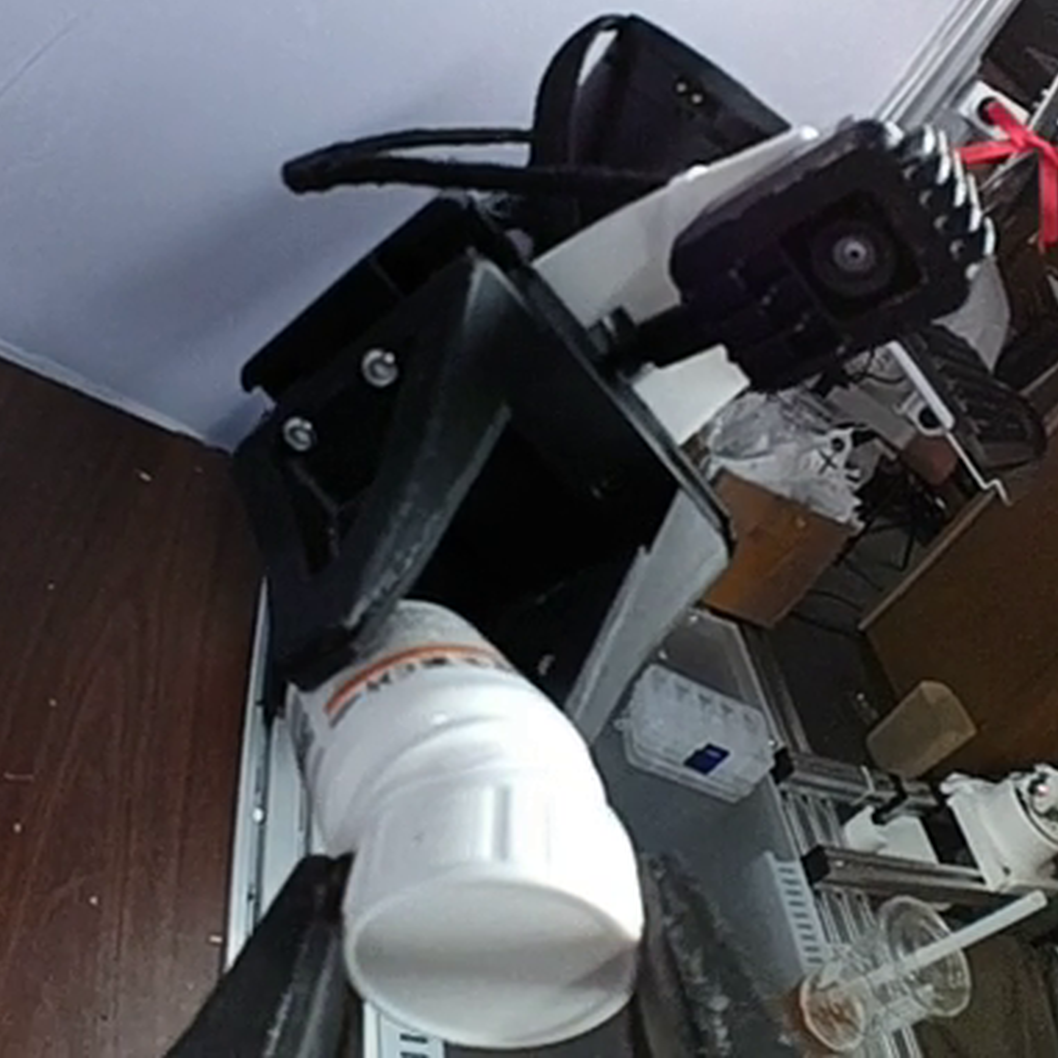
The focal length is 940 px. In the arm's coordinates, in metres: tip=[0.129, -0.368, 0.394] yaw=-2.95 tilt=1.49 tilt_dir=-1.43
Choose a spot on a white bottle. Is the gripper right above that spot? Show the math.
White bottle: at (495, 917)
Going straight down, the gripper lands at: (491, 904)
Gap right in the image ≈ -0.010 m
Gap up in the image ≈ -0.012 m
Image right, in the arm's axes = (cos(yaw), sin(yaw)) = (cos(-2.95), sin(-2.95)) = (-0.982, -0.190)
Image up, in the arm's axes = (-sin(yaw), cos(yaw)) = (0.190, -0.982)
Move = gap right × image right + gap up × image up = -0.010 × (-0.982, -0.190) + (-0.012) × (0.190, -0.982) = (0.008, 0.014) m
Goal = tip + move = (0.129, -0.368) + (0.008, 0.014) = (0.137, -0.354) m
Length of the move = √(0.008² + 0.014²) = 0.016 m
Lined up (within 0.02 m)? 0.016 < 0.02, so yes
